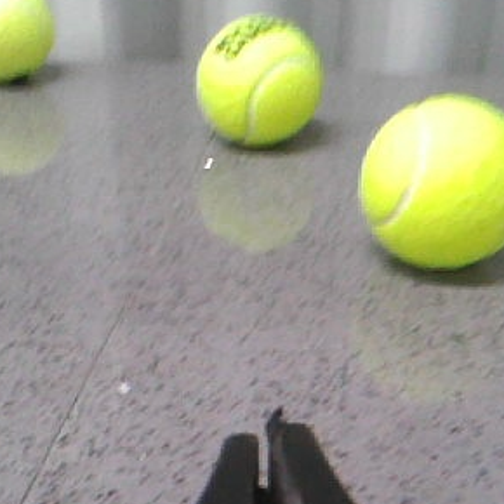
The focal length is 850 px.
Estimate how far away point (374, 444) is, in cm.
24.0
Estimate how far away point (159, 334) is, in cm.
29.4
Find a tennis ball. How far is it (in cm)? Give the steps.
Location: (261, 75)
Edge pixels: (213, 126), (304, 35)
Apparent size = sqrt((304 - 213)^2 + (126 - 35)^2) = 129 px
Physical size ≈ 6.8 cm
Distance from the camera = focal length * physical size / apparent size = 850 * 6.8 / 129 = 44.8 cm
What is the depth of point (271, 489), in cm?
9.6
